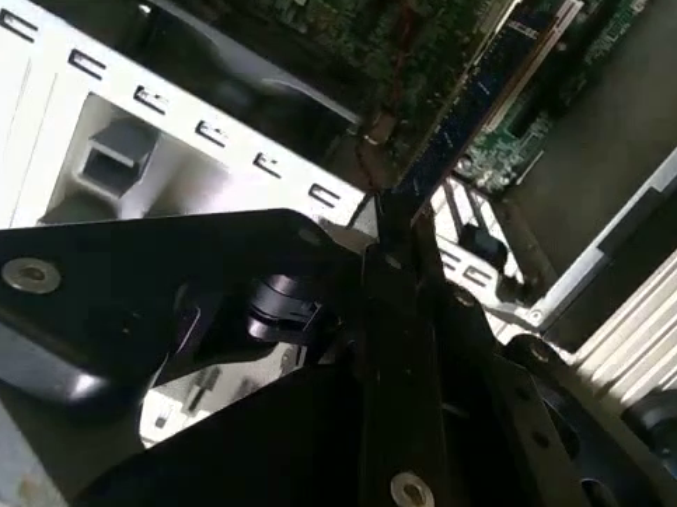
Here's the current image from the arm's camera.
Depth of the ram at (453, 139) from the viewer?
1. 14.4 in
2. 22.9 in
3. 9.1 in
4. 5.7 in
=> 4
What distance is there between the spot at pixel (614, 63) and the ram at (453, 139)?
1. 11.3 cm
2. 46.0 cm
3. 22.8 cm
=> 3
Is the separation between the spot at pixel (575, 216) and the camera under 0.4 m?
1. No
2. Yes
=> 2
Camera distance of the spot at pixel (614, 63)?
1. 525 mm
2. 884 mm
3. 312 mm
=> 3
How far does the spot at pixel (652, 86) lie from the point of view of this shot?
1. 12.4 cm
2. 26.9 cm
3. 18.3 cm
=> 2
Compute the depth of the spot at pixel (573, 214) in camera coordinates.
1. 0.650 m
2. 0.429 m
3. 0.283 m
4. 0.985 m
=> 3
